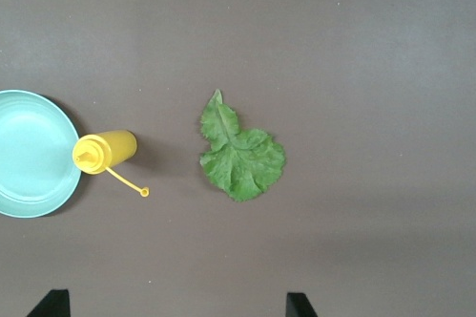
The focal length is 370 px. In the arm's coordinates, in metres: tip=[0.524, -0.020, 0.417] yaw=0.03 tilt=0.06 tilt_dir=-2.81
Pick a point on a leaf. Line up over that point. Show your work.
Leaf: at (244, 161)
Spot straight below the gripper: (210, 169)
Offset right in the image ≈ 0.053 m
Offset up in the image ≈ 0.011 m
Image right, in the arm's axes = (cos(yaw), sin(yaw)) = (cos(0.03), sin(0.03)) = (1.000, 0.030)
Image up, in the arm's axes = (-sin(yaw), cos(yaw)) = (-0.030, 1.000)
Move = offset right × image right + offset up × image up = 0.053 × (1.000, 0.030) + 0.011 × (-0.030, 1.000) = (0.053, 0.013) m
Target = tip + move = (0.524, -0.020) + (0.053, 0.013) = (0.577, -0.007) m
Distance to move = √(0.053² + 0.013²) = 0.055 m
Lined up already (within 0.02 m)? 0.055 ≥ 0.02, so no
